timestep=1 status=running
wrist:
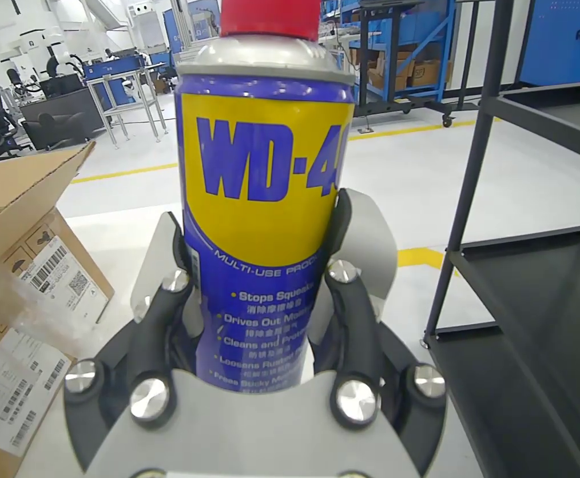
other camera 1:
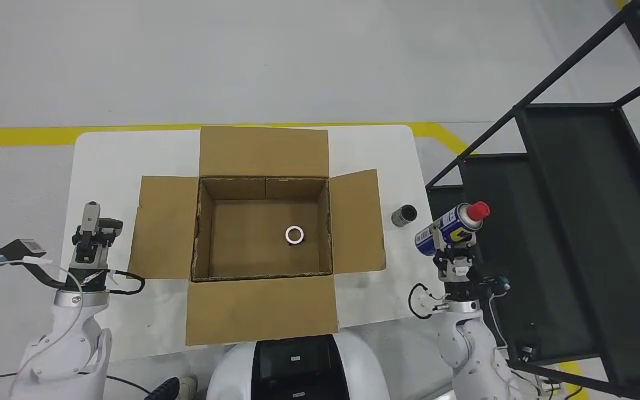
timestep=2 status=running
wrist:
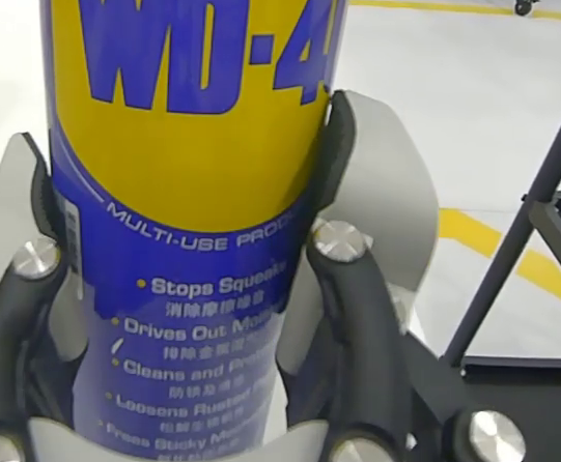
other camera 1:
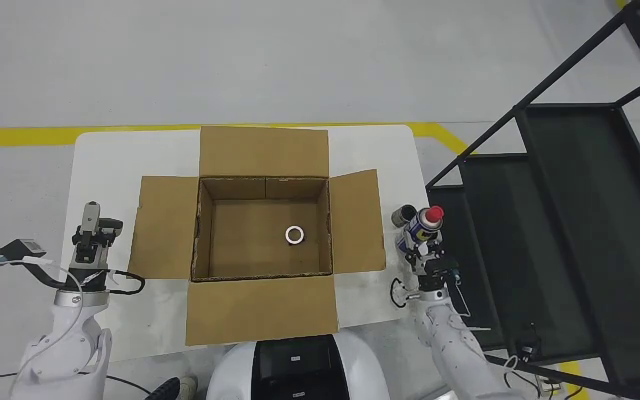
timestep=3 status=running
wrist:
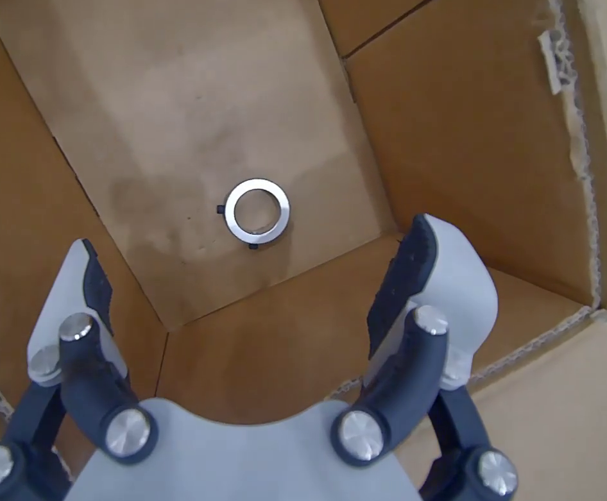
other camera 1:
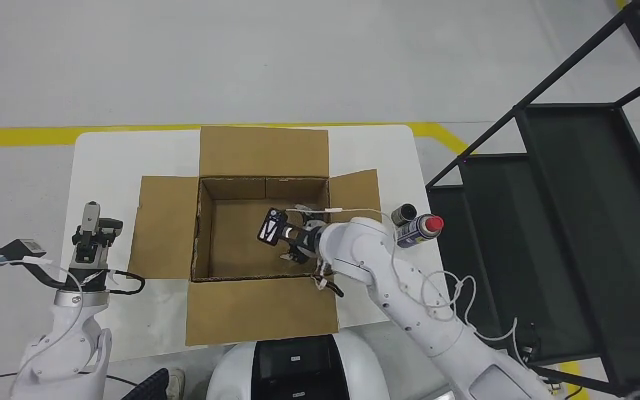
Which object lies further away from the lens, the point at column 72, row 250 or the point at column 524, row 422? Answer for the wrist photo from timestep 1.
point at column 524, row 422
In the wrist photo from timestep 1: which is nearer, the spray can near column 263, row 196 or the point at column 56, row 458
spray can near column 263, row 196
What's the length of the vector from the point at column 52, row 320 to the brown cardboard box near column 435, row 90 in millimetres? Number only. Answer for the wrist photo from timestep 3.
198
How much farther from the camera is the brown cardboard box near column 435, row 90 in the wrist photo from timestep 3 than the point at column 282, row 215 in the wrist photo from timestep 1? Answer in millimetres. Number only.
81
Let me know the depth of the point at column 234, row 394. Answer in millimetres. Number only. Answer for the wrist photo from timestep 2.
118
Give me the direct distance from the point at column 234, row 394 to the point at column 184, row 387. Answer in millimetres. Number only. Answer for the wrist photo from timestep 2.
13
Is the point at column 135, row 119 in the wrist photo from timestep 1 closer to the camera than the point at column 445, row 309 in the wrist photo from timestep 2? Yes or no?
no
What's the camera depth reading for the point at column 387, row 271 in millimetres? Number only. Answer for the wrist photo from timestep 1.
91
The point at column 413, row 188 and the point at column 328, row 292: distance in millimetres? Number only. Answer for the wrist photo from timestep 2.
25
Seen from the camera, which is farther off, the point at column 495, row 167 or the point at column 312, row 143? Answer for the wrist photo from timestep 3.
point at column 312, row 143
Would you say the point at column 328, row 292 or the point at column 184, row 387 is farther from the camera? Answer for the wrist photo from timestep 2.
point at column 184, row 387
